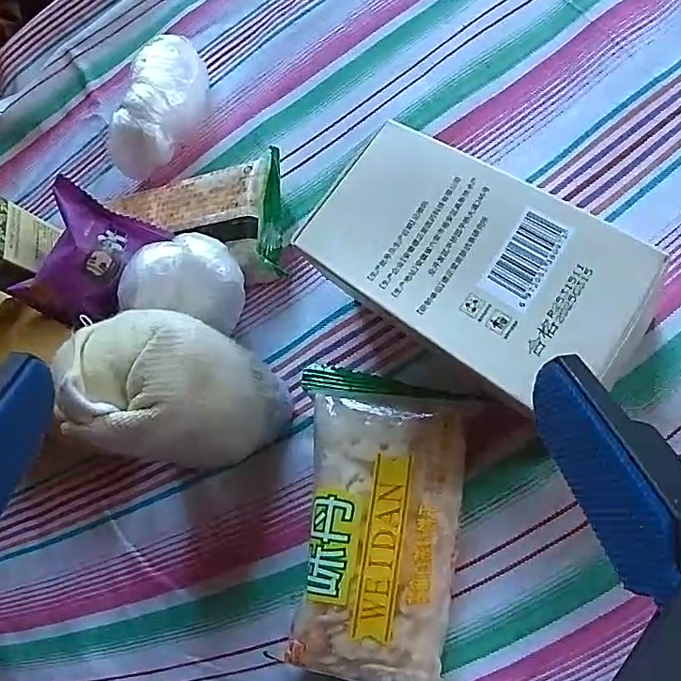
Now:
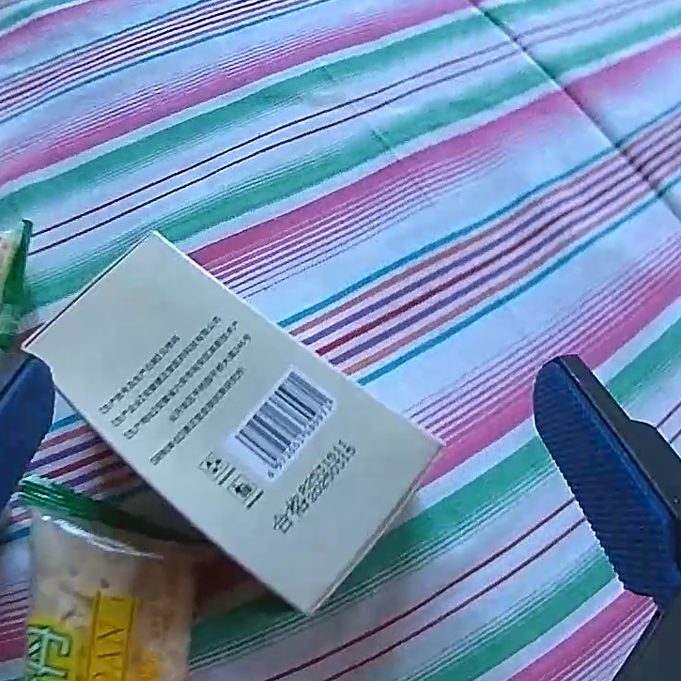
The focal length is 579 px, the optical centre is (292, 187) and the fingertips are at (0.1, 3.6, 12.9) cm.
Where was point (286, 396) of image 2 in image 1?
[527, 233]
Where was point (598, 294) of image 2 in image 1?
out of view
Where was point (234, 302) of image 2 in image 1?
[470, 163]
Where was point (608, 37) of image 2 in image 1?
out of view
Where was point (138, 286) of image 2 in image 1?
[383, 165]
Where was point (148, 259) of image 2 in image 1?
[388, 142]
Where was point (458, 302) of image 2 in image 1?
[672, 141]
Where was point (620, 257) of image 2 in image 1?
out of view
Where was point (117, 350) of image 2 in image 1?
[375, 225]
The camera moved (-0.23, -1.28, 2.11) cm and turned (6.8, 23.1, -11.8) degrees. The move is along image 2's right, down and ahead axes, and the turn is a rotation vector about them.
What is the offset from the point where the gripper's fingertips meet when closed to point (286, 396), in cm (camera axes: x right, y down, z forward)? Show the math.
In image 1: (527, 233)
Lens distortion: large, but it mostly cancels out here
With the camera's turn undone = (527, 233) rotated by (-6.8, -23.1, 11.8) degrees = (265, 319)
Disparity in y = 319 − 396 = -77 px
Pixels from centre = 319 − 187 = 132 px
Depth = (focal length × move down − pixels from centre × move ahead) ÷ disparity = (579 × (-1.28) − 132 × 2.11) ÷ (-77) = (-741.12 − 278.52) ÷ (-77) = -1019.64 ÷ (-77) = 13.2 cm
Right of the camera ≈ -0.1 cm
Down from the camera ≈ 5.0 cm
Offset = (right, down, depth) − fingertips = (-0.1, 5.0, 13.2) − (0.1, 3.6, 12.9) = (-0.2, 1.4, 0.3) cm
If I closed now, would that point be between the fingertips? maybe
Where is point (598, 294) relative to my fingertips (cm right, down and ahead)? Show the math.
In image 1: out of view, so can't triangulate
Depth ≈ 19.0 cm
Right of the camera ≈ 11.3 cm
Down from the camera ≈ 3.9 cm
Offset = (right, down, depth) − fingertips = (11.3, 3.9, 19.0) − (0.1, 3.6, 12.9) = (11.2, 0.3, 6.1) cm
If I closed now, would that point be between the fingertips? no
